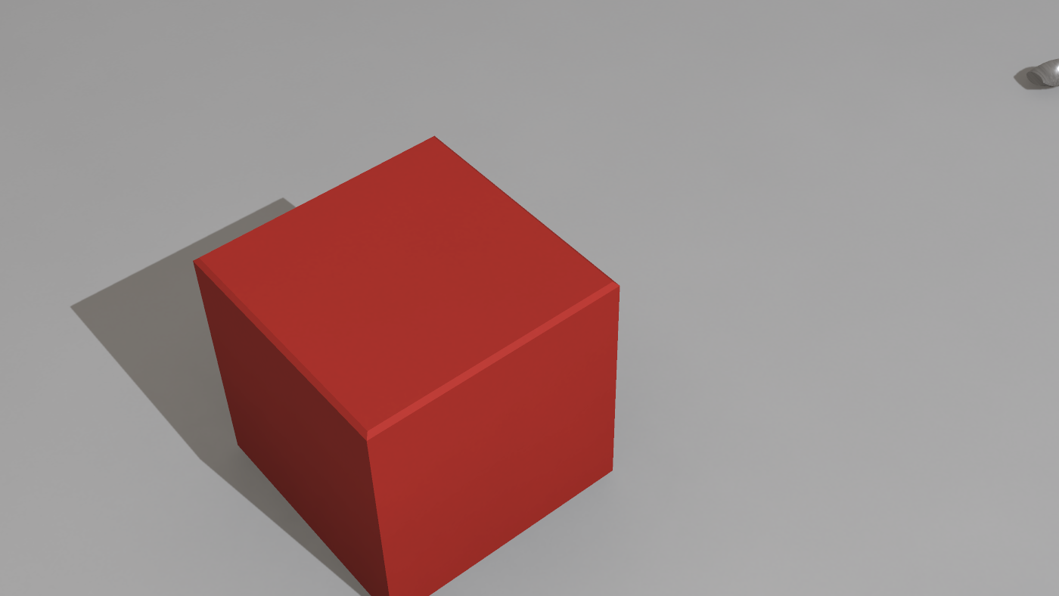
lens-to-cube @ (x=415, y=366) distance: 23.9 cm
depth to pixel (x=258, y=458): 28.5 cm
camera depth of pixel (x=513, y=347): 24.2 cm
